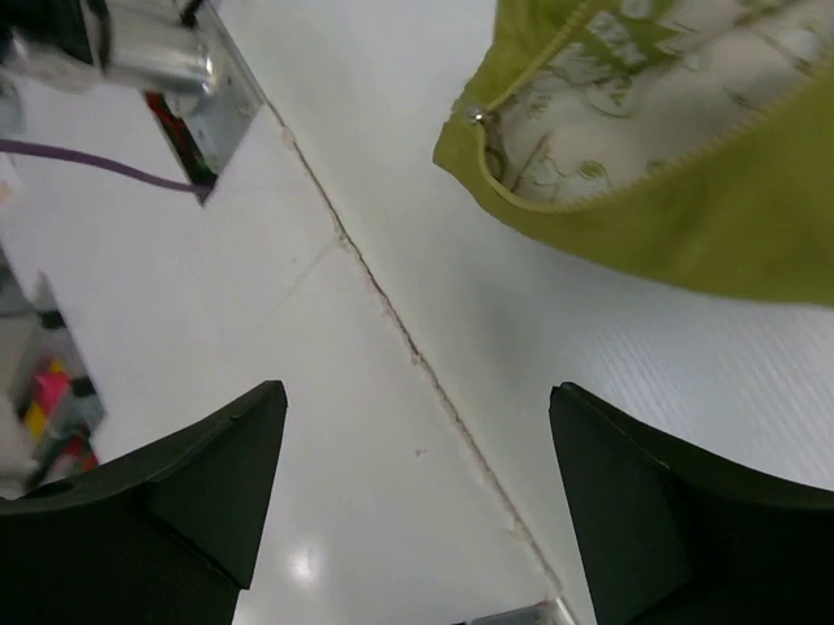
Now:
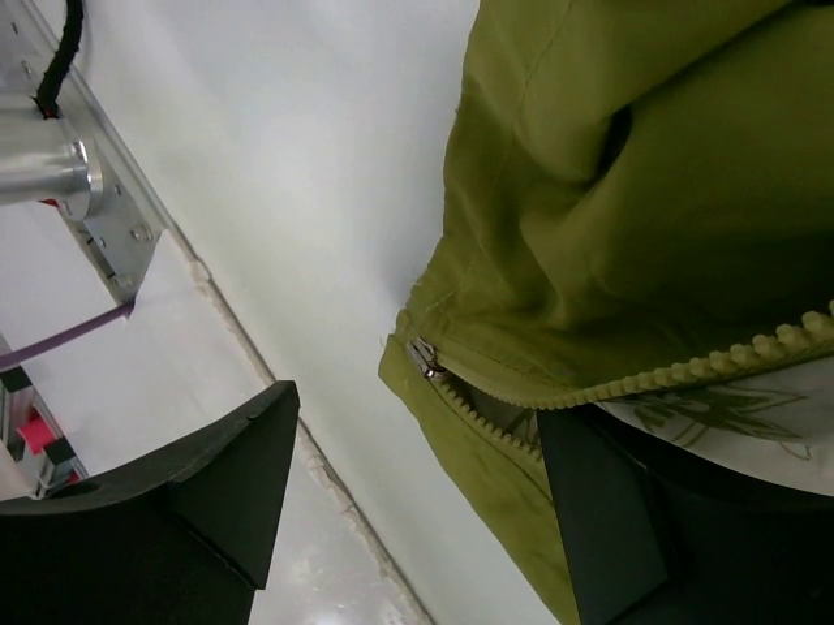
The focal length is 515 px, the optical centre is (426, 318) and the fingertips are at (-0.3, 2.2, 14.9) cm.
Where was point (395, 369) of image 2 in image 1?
[448, 146]
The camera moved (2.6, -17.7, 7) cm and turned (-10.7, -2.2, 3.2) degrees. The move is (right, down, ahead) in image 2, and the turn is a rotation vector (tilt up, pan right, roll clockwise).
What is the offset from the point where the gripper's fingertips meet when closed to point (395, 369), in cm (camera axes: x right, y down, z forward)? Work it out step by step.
In image 1: (448, 146)
Lens distortion: small
Without the rotation = (448, 146) rotated by (10.7, 2.2, -3.2) degrees = (457, 28)
Disparity in y = 28 - 369 = -341 px
Pixels from centre = 28 - 318 = -290 px
Depth = (focal length * move down - pixels from centre * move ahead) / disparity = (515 * (-17.7) - (-290) * 7) / (-341) = (-9115.5 - (-2030)) / (-341) = -7085.5 / (-341) = 20.8 cm
Right of the camera = (x - centre x) * depth / focal length = (395 - 426) * 20.8 / 515 = -1.3 cm
Down from the camera = (y - centre y) * depth / focal length = (369 - 318) * 20.8 / 515 = 2.1 cm
From the fingertips = (right, down, depth) - fingertips = (-1.3, 2.1, 20.8) - (-0.3, 2.2, 14.9) = (-1.0, -0.1, 5.9) cm
Between the fingers? no
